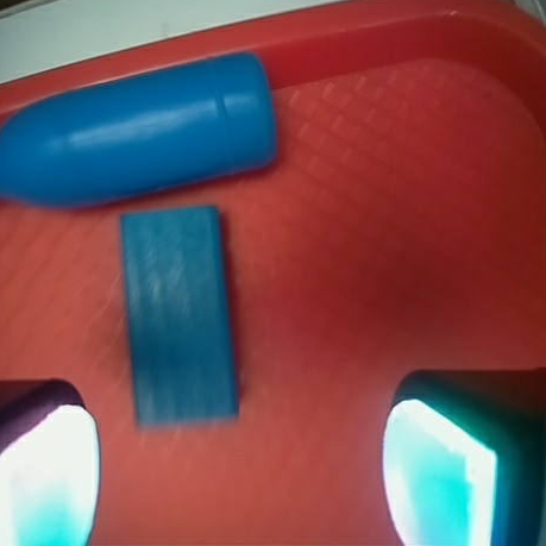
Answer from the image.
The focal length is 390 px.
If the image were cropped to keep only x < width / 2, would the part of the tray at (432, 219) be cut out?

Yes

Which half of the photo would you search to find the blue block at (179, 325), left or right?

Left

